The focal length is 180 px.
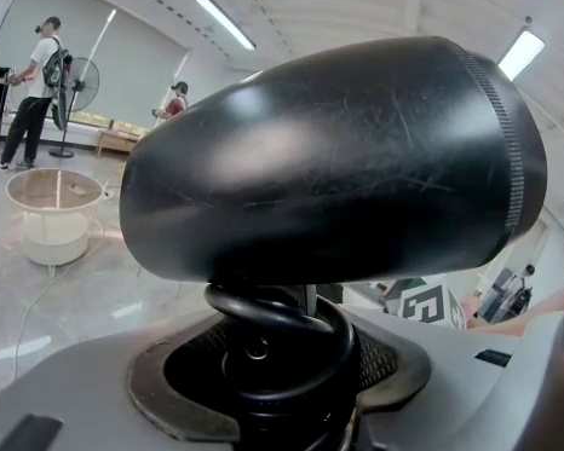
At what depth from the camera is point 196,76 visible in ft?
10.220

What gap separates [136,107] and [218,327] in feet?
14.411

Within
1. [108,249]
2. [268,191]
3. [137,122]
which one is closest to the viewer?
[268,191]

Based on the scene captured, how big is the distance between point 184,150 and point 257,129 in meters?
0.024

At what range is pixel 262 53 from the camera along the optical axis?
2.751 meters

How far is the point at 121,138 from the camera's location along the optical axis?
239.6 centimetres

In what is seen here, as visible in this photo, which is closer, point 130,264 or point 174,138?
point 174,138

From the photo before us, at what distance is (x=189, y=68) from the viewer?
9.413 ft

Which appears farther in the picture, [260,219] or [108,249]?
[108,249]

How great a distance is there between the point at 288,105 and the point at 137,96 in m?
4.371

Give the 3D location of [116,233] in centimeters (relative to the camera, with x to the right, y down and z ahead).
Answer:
(-134.0, 8.2, 118.9)

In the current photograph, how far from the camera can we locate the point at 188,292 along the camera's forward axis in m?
1.161

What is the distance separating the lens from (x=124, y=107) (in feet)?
7.770

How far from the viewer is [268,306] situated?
6.4cm

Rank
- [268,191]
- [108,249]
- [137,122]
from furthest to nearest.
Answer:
1. [137,122]
2. [108,249]
3. [268,191]

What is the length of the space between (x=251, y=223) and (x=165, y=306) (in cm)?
127.1

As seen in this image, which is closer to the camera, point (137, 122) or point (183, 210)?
point (183, 210)

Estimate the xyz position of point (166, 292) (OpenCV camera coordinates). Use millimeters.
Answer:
(-763, 449, 1065)

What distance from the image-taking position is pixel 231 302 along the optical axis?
0.214ft

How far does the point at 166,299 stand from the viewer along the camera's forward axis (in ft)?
3.340

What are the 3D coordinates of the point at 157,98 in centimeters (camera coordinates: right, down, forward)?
(-252.4, -257.4, 281.8)

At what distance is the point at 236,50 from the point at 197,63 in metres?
0.892

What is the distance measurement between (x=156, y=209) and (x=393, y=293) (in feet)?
2.329
